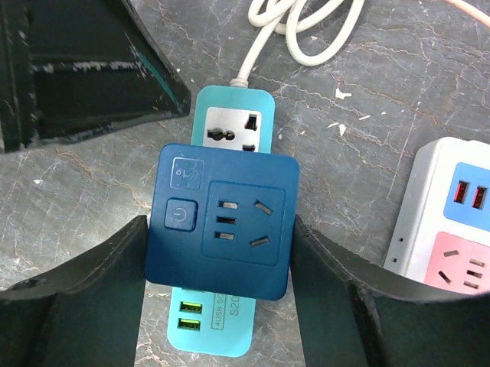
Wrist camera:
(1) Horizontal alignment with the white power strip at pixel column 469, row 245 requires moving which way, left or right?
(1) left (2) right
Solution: 2
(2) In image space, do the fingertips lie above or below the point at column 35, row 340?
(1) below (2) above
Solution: 2
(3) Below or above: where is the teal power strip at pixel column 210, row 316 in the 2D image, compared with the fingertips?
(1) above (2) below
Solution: 2
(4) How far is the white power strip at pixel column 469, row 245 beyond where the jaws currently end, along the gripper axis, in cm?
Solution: 0.7cm
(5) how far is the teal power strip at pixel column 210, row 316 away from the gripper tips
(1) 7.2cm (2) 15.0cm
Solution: 1
